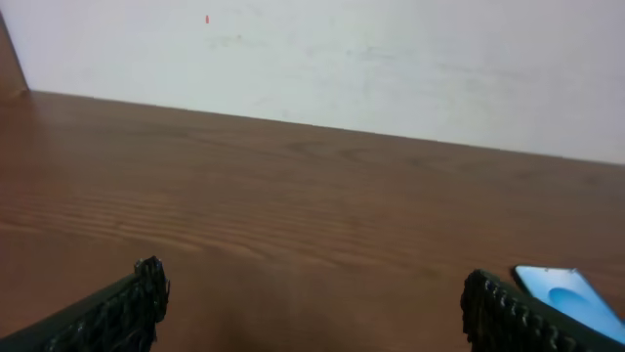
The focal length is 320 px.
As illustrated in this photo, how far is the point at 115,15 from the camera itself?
54.0 cm

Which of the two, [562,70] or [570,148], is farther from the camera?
[570,148]

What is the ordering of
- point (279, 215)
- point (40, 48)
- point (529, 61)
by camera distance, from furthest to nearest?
point (40, 48) → point (529, 61) → point (279, 215)

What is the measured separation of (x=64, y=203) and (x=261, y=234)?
0.739 ft

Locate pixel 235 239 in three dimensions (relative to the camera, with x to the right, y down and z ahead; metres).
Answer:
(-0.084, 0.067, 0.339)

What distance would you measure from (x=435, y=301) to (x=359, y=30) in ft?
1.406

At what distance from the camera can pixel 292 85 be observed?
581 millimetres

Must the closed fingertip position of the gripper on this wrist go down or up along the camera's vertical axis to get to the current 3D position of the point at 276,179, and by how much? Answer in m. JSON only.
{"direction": "up", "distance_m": 0.029}

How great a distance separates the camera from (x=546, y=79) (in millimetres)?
552

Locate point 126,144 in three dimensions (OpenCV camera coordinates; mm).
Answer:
(-288, -49, 482)

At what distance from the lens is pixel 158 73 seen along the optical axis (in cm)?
58.6

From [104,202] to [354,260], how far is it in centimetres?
29.2

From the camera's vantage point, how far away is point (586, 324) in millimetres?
287

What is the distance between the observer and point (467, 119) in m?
0.598

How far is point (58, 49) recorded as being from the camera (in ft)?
1.884

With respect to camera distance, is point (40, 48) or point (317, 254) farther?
point (40, 48)

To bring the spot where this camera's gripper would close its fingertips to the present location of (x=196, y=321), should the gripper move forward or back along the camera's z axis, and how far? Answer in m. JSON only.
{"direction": "forward", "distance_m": 0.161}

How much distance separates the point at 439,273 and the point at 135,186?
37.3cm

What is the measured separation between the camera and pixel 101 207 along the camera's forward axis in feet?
1.168

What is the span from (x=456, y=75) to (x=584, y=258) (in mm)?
338

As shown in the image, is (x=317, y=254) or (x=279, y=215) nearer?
(x=317, y=254)

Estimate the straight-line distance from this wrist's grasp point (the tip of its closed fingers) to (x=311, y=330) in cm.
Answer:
19.0

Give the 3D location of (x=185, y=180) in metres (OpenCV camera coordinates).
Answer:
(-0.172, 0.005, 0.419)

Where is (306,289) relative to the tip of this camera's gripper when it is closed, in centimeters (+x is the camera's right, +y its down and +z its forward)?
(-0.7, 7.1, 19.9)

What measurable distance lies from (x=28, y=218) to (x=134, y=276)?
0.348 metres

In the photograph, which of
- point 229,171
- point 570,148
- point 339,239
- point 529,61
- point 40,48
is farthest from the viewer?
point 570,148

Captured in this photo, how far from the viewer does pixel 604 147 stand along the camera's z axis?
61.4 cm
